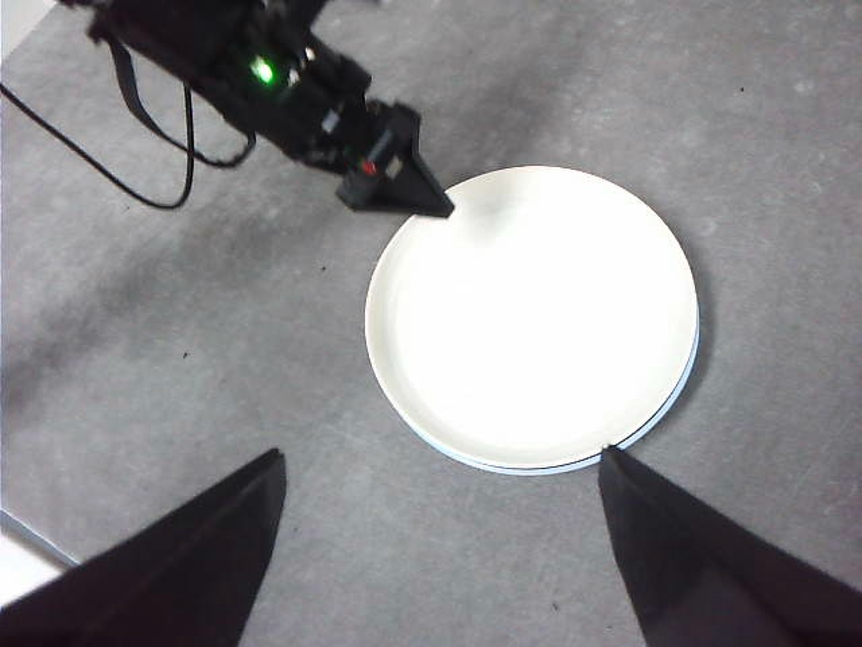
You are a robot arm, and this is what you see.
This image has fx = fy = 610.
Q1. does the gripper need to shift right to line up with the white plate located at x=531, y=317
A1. yes

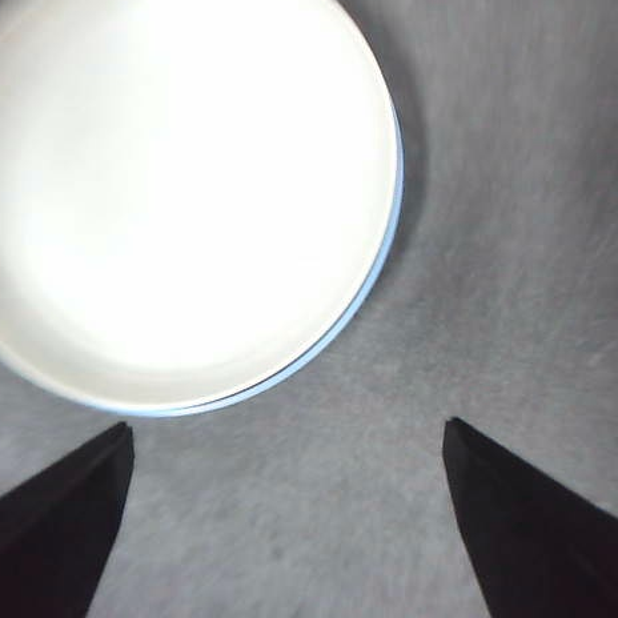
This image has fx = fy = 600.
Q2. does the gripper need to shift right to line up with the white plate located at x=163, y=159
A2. no

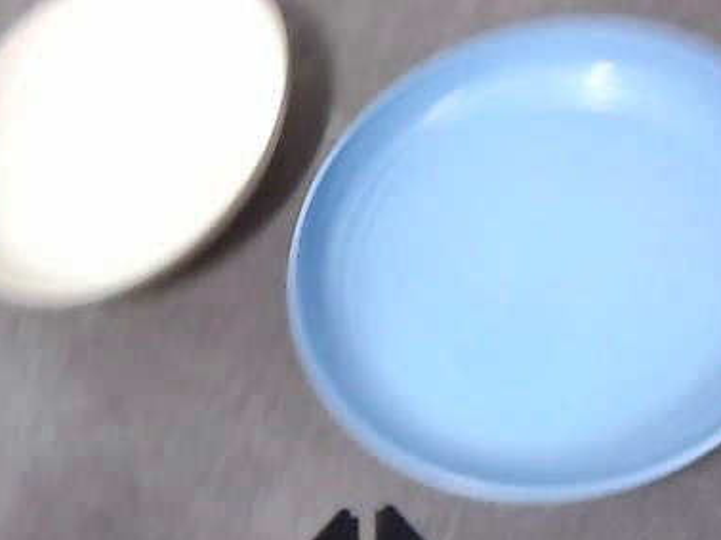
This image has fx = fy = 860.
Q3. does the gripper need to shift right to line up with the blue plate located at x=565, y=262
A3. yes

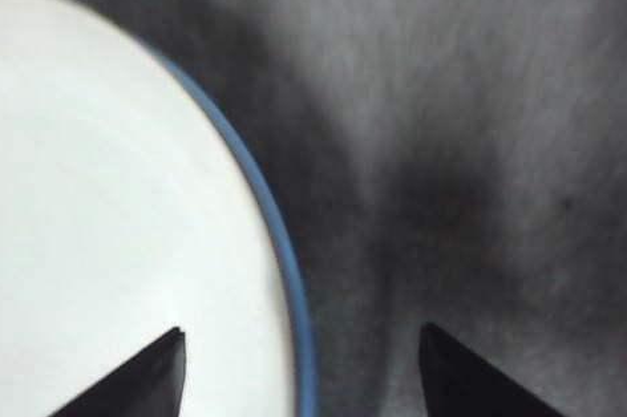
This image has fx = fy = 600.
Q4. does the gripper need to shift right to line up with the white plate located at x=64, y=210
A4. no

